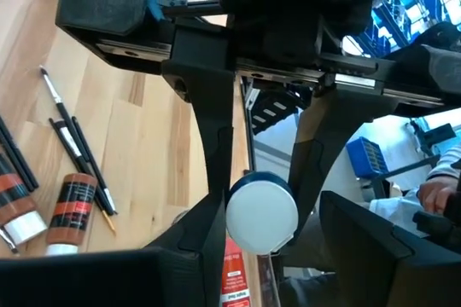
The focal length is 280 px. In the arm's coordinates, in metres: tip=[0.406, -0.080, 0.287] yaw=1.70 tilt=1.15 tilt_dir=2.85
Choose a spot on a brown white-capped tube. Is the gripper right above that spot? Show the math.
Brown white-capped tube: at (74, 201)
Going straight down, the gripper lands at: (283, 204)
Offset right in the image ≈ -0.039 m
Offset up in the image ≈ 0.085 m
Image right, in the arm's axes = (cos(yaw), sin(yaw)) = (cos(1.70), sin(1.70)) = (-0.129, 0.992)
Image up, in the arm's axes = (-sin(yaw), cos(yaw)) = (-0.992, -0.129)
Move = offset right × image right + offset up × image up = -0.039 × (-0.129, 0.992) + 0.085 × (-0.992, -0.129) = (-0.079, -0.050) m
Goal = tip + move = (0.406, -0.080) + (-0.079, -0.050) = (0.327, -0.130) m
Distance to move = √((-0.079)² + (-0.050)²) = 0.093 m
Lined up (within 0.02 m)? 0.093 ≥ 0.02, so no
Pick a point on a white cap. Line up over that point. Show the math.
White cap: at (26, 226)
Going straight down, the gripper lands at: (283, 204)
Offset right in the image ≈ -0.068 m
Offset up in the image ≈ 0.050 m, ignoring height (the point only appears below the landing spot because of the viewpoint)
Image right, in the arm's axes = (cos(yaw), sin(yaw)) = (cos(1.70), sin(1.70)) = (-0.129, 0.992)
Image up, in the arm's axes = (-sin(yaw), cos(yaw)) = (-0.992, -0.129)
Move = offset right × image right + offset up × image up = -0.068 × (-0.129, 0.992) + 0.050 × (-0.992, -0.129) = (-0.041, -0.074) m
Goal = tip + move = (0.406, -0.080) + (-0.041, -0.074) = (0.365, -0.154) m
Distance to move = √((-0.041)² + (-0.074)²) = 0.085 m
Already lined up (within 0.02 m)? 0.085 ≥ 0.02, so no
